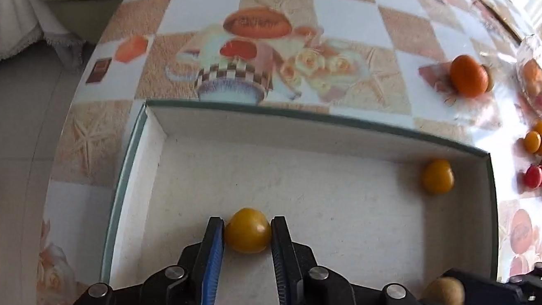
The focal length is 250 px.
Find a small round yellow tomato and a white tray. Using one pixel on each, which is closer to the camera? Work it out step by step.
Small round yellow tomato: at (248, 228), depth ≈ 11.1 cm
White tray: at (342, 179), depth ≈ 13.7 cm
Depths: 11.1 < 13.7
Closer: small round yellow tomato
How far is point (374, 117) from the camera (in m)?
0.153
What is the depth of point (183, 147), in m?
0.145
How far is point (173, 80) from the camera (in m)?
0.166
